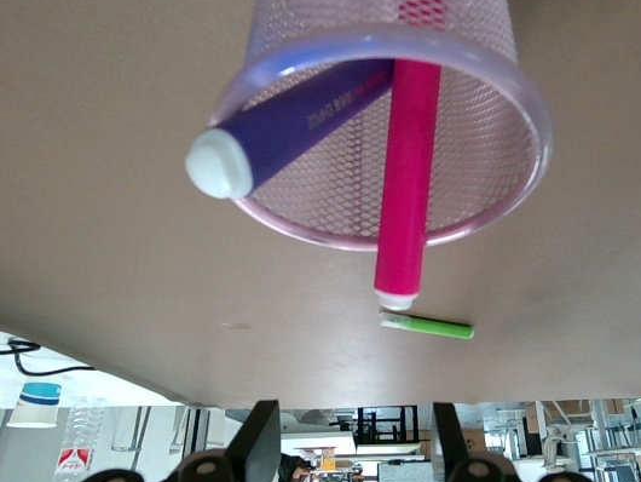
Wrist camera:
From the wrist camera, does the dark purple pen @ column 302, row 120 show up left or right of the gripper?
Left.
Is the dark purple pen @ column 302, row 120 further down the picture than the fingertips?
No.
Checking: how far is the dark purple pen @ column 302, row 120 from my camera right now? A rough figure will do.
Depth: 11 centimeters.
